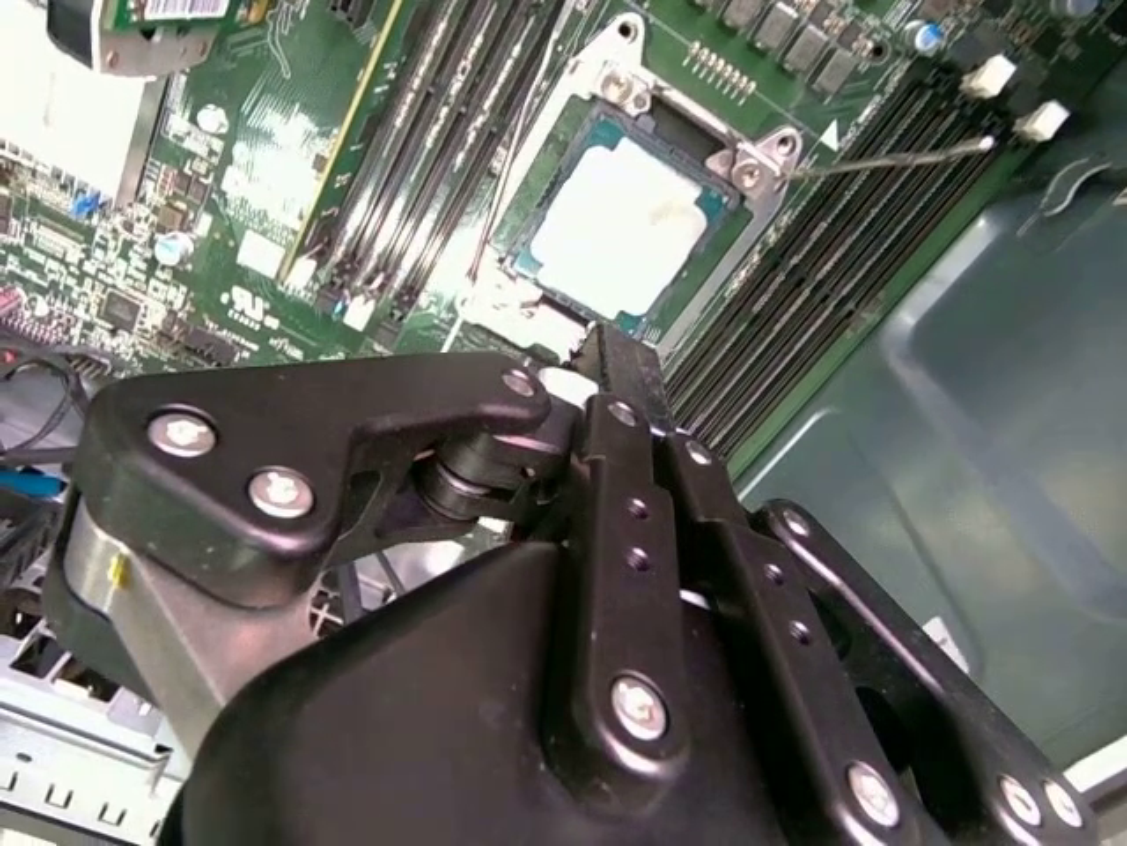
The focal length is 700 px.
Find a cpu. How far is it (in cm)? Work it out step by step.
Position in the image: (631, 228)
Edges: (574, 297), (664, 164)
Apparent size = sqrt((664 - 574)^2 + (297 - 164)^2) = 161 px
Actual size ≈ 4.9 cm
Distance = focal length * actual size / apparent size = 700 * 4.9 / 161 = 21.3 cm
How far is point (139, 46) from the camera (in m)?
0.150
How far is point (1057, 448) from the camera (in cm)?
15.8
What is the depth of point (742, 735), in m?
0.078
